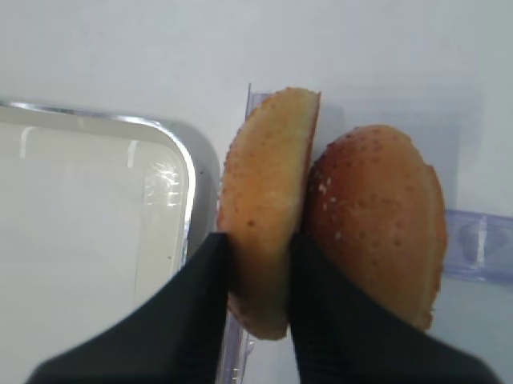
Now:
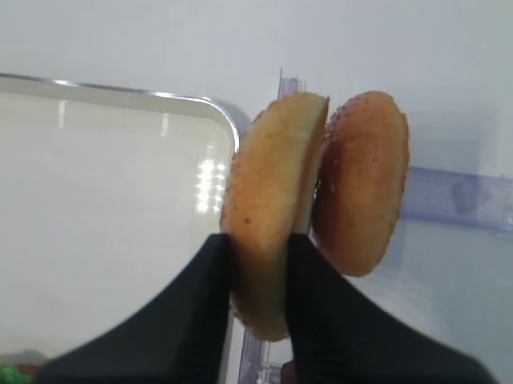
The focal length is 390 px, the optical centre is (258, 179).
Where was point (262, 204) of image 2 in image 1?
moved
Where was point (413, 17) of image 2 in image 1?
[413, 17]
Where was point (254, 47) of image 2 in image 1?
[214, 51]
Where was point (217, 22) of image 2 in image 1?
[166, 17]
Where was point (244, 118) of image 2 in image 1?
[203, 141]
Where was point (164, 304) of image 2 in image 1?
on the gripper
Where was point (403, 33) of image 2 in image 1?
[401, 37]
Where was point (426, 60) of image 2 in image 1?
[429, 72]
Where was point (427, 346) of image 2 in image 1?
on the gripper
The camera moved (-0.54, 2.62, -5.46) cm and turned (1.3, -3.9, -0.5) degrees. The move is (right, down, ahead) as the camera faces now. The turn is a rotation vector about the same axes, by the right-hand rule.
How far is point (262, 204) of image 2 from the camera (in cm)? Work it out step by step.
Match in image 1: it moved, so can't triangulate
Depth by eye ≈ 11.0 cm
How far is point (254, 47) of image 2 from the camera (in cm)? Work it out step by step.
Match in image 1: (214, 51)
Lens distortion: small
With the camera's turn undone = (214, 51) rotated by (-1.3, 3.9, 0.5) degrees = (242, 61)
Disparity in y = 61 − 47 = 14 px
Pixels from centre = 61 − 179 = -118 px
Depth = (focal length × move down − pixels from centre × move ahead) ÷ disparity = (390 × 2.62 − (-118) × (-5.46)) ÷ 14 = (1021.8 − 644.28) ÷ 14 = 377.52 ÷ 14 = 27.0 cm
